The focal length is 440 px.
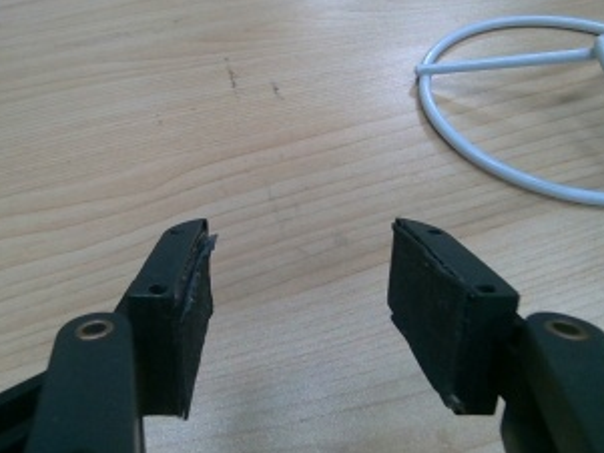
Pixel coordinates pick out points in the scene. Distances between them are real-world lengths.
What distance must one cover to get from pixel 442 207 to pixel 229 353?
103 millimetres

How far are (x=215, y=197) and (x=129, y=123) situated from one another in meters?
0.071

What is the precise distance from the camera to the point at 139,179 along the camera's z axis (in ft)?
0.630

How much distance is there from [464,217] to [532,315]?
111 millimetres

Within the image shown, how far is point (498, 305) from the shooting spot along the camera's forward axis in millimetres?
75

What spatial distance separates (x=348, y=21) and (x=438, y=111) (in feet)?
0.321

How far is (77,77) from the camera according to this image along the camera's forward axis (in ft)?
0.780

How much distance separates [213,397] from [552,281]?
0.411ft

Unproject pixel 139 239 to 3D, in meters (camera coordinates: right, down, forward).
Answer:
(-0.067, 0.005, 0.173)

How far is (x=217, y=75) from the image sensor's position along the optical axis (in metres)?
0.237

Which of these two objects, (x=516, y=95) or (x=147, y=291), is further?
(x=516, y=95)

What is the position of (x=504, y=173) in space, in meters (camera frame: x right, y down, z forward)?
(0.083, -0.022, 0.190)

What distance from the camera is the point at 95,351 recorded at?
0.198ft

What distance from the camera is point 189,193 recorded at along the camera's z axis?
187 mm

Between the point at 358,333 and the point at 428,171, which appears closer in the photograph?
the point at 358,333

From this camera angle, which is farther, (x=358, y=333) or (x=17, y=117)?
(x=17, y=117)

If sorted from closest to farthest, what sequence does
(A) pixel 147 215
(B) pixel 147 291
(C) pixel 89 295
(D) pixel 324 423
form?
(B) pixel 147 291 < (D) pixel 324 423 < (C) pixel 89 295 < (A) pixel 147 215

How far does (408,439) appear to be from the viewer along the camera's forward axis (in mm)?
132

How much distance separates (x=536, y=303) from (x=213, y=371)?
11.3cm

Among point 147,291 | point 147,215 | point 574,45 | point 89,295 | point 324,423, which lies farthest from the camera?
point 574,45

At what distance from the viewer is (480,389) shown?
0.080 m

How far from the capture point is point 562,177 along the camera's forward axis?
0.194m

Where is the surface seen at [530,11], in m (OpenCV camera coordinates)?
(0.134, -0.127, 0.271)
